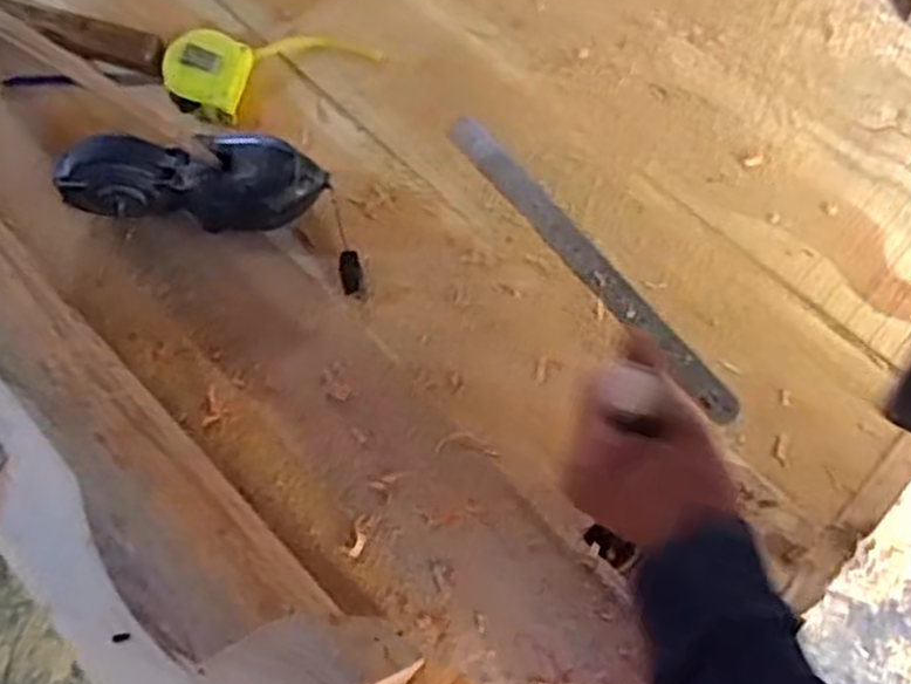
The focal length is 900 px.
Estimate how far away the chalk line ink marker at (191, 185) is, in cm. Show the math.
Edge pixels: (53, 183), (329, 183)
Physical size parallel to the image plane ≈ 20.9 cm
Apparent size = 329 − 53 = 276 px
Distance = focal length × physical size ÷ apparent size = 900 × 20.9 ÷ 276 = 68.2 cm
